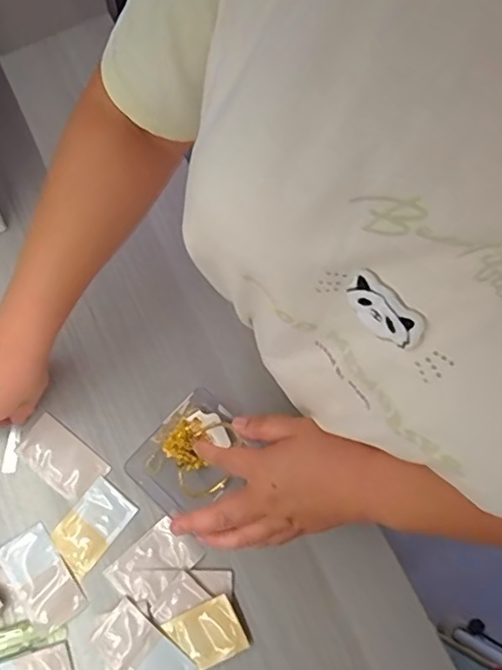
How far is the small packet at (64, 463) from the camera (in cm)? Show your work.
Endpoints: (24, 427), (91, 486)
True span ≈ 8.6 cm
Apparent span = √((91 − 24)² + (486 − 427)²) = 89 px
Focal length ≈ 560 px
Distance from the camera = focal length × true span / apparent span = 560 × 8.6 / 89 = 54.1 cm
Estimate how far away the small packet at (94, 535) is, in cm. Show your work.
Endpoints: (123, 494), (64, 560)
True span ≈ 8.3 cm
Apparent span = √((123 − 64)² + (560 − 494)²) = 89 px
Distance from the camera = focal length × true span / apparent span = 560 × 8.3 / 89 = 52.2 cm
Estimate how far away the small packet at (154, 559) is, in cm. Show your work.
Endpoints: (121, 594), (187, 535)
True span ≈ 8.2 cm
Apparent span = √((187 − 121)² + (594 − 535)²) = 89 px
Distance from the camera = focal length × true span / apparent span = 560 × 8.2 / 89 = 51.6 cm
